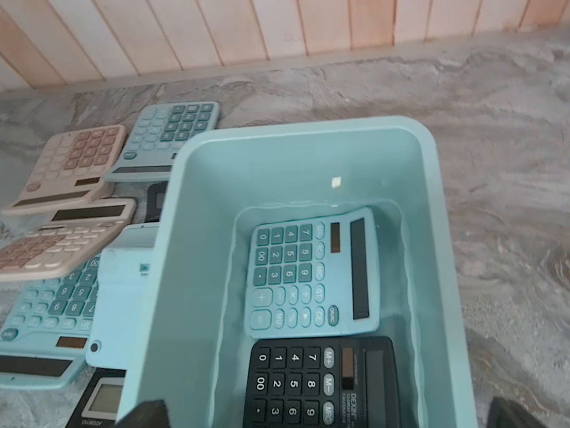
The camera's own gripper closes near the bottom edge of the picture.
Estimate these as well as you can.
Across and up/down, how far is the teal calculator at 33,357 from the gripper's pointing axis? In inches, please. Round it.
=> 12 inches left, then 8 inches down
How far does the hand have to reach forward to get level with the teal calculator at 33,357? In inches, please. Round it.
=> about 8 inches
